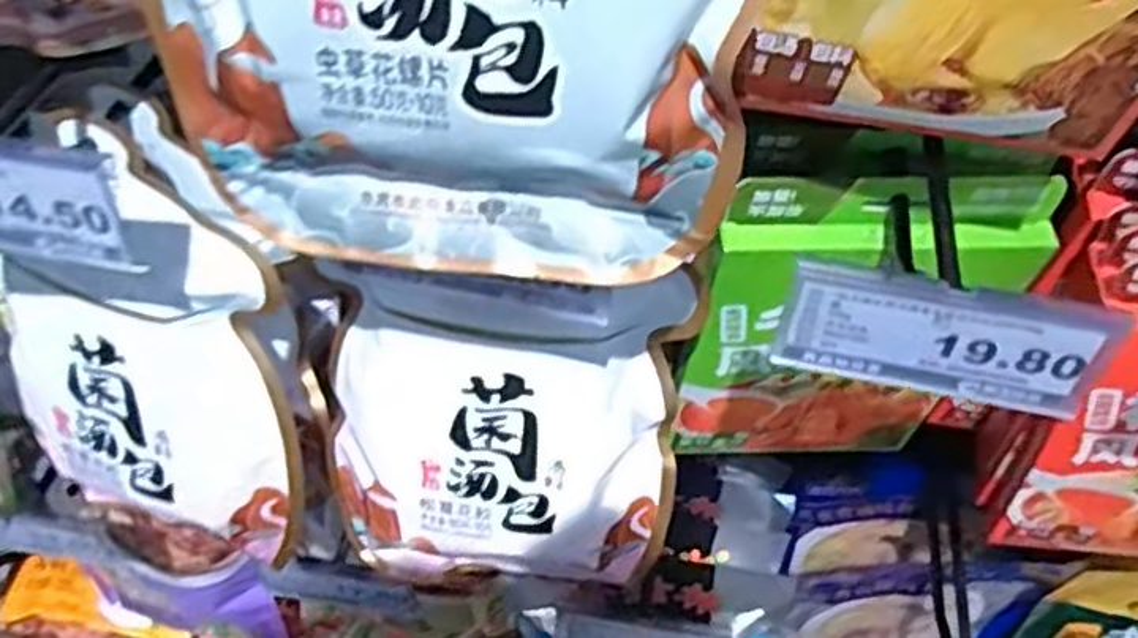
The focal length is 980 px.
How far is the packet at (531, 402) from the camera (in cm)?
45.3
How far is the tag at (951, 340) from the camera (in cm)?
31.3
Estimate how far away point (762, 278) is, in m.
0.454
